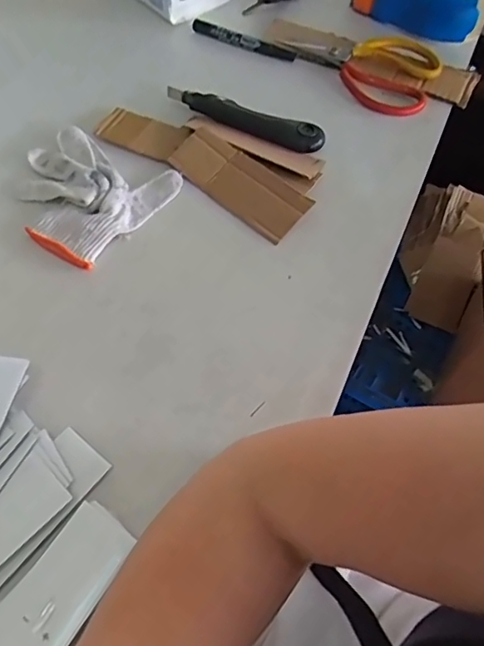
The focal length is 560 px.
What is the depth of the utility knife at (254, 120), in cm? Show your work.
Edge pixels: (168, 96), (324, 143)
Actual size parallel to the image plane ≈ 16.7 cm
Apparent size = √((324 - 168)² + (143 - 96)²) = 163 px
Depth = focal length · actual size / apparent size = 560 · 16.7 / 163 = 57.4 cm
